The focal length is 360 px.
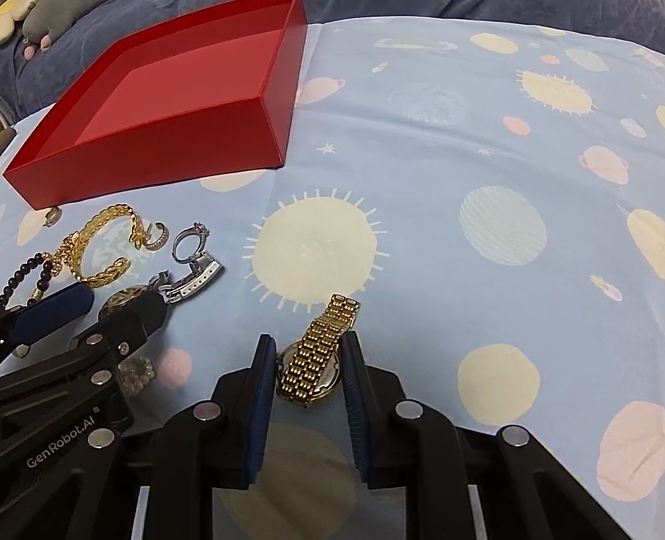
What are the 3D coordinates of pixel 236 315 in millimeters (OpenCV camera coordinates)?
(-43, 21, 156)

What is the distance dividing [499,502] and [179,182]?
0.229 metres

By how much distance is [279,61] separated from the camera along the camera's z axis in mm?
191

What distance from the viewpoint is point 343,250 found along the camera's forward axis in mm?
165

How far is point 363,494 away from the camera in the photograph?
0.361 feet

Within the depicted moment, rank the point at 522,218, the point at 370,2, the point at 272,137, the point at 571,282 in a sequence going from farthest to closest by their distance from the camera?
the point at 370,2 → the point at 272,137 → the point at 522,218 → the point at 571,282

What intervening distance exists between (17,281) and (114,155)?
0.130 m

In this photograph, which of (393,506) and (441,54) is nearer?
(393,506)

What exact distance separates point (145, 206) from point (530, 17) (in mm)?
840

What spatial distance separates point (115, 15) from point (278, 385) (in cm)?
103.0

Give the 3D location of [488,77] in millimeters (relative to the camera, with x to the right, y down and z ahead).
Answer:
(124, -146, 226)

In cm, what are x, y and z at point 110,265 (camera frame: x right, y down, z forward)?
(-13.2, -0.1, 18.3)

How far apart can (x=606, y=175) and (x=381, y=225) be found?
15.2 centimetres

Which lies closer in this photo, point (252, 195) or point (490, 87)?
point (252, 195)

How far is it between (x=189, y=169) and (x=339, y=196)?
9.7cm

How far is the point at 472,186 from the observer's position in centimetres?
17.4

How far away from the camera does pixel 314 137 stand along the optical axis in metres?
0.210

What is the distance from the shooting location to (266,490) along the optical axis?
114 mm

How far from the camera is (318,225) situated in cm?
17.5

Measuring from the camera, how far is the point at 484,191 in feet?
0.562

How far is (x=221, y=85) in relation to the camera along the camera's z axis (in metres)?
0.271

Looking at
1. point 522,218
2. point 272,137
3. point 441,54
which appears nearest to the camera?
point 522,218
